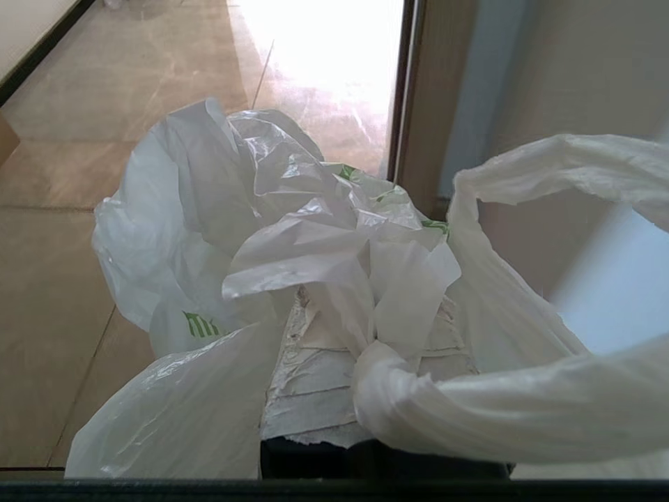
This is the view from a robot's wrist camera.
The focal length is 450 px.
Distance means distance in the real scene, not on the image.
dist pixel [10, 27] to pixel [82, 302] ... 1.0 metres
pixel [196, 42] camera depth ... 1.5 metres
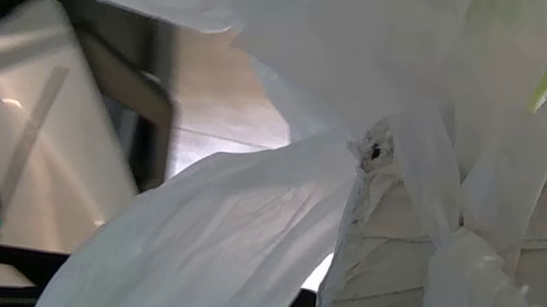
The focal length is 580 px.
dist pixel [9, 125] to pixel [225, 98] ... 0.4 metres
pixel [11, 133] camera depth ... 0.5 metres
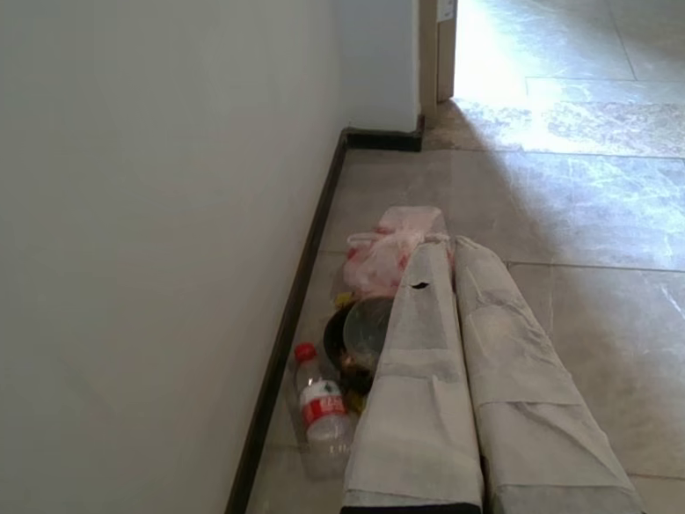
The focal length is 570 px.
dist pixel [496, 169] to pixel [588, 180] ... 0.2 metres
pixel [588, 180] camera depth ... 1.2 metres
